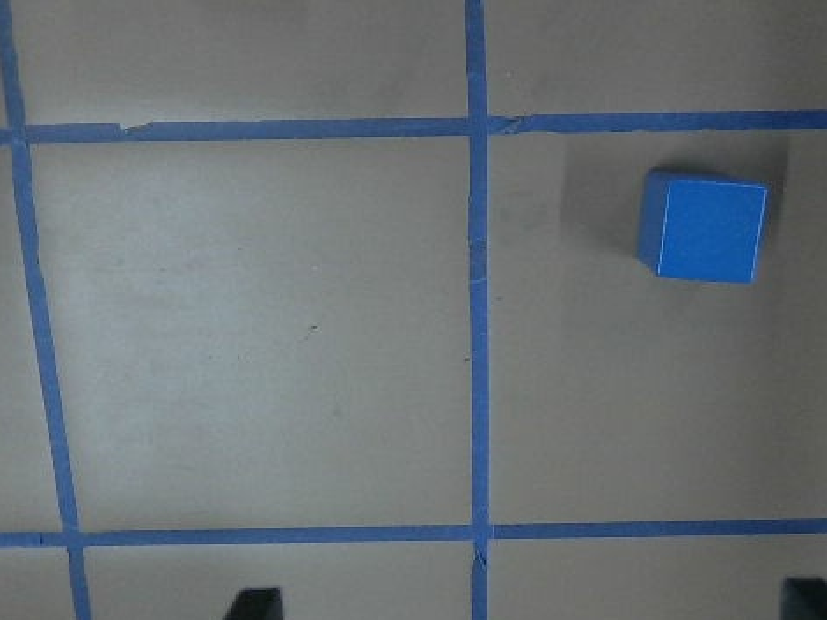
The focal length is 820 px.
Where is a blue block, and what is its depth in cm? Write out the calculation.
Pixel: (702, 219)
Edge pixels: (640, 221), (759, 234)
Size in the image = √((759 - 640)² + (234 - 221)²) = 120 px
Physical size ≈ 6.1 cm
Depth = focal length × physical size / size in the image = 820 × 6.1 / 120 = 41.7 cm
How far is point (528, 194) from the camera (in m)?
0.447
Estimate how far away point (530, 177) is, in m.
0.445
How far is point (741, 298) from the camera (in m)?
0.462
